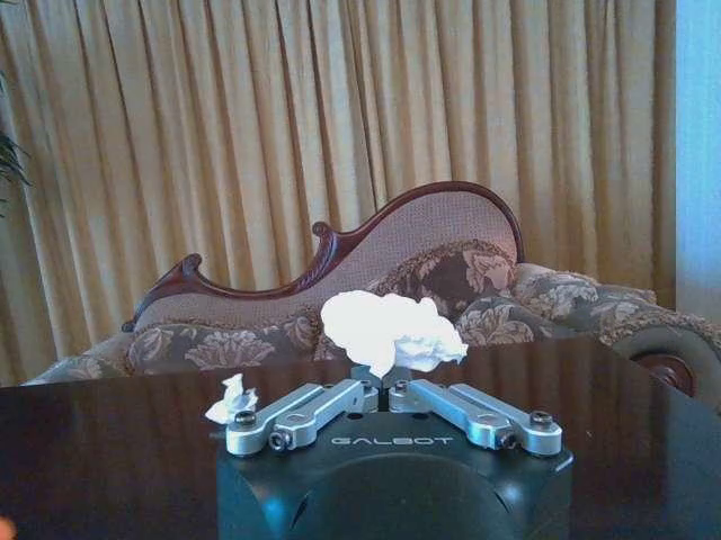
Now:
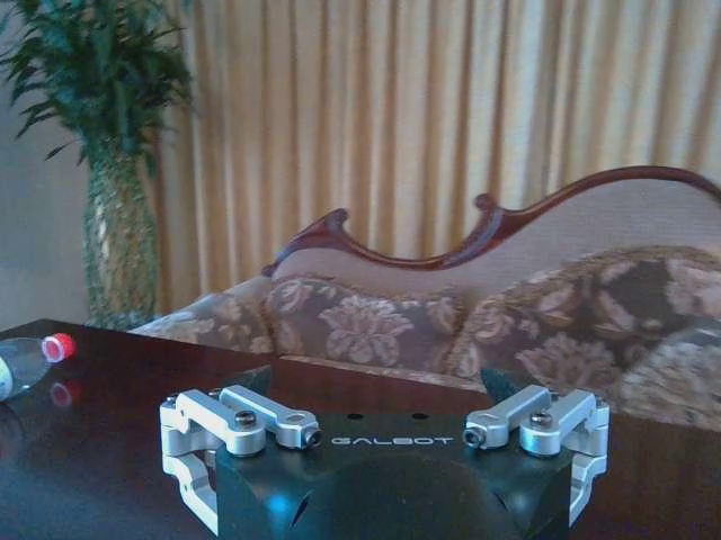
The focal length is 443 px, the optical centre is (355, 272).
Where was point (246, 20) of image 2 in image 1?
[69, 85]
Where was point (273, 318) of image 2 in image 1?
[137, 369]
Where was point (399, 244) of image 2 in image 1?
[257, 279]
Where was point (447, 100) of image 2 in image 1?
[280, 145]
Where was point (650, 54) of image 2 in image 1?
[433, 96]
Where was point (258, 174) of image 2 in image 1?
[106, 234]
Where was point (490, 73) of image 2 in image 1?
[312, 119]
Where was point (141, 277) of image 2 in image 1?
out of view
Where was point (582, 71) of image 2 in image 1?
[386, 112]
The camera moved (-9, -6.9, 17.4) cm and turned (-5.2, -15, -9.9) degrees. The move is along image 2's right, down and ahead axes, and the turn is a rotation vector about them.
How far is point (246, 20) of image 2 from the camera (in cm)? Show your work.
Match in image 1: (69, 85)
Lens distortion: small
Without the rotation = (69, 85) rotated by (5.2, 15, 9.9) degrees = (239, 26)
Shift in x = 239 − 246 = -7 px, too small to triangulate
Depth by eye ≈ 224.2 cm
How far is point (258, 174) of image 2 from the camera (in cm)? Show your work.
Match in image 1: (106, 234)
Lens distortion: small
Without the rotation = (106, 234) rotated by (5.2, 15, 9.9) degrees = (251, 169)
Shift in x = 251 − 258 = -7 px, too small to triangulate
Depth by eye ≈ 242.8 cm
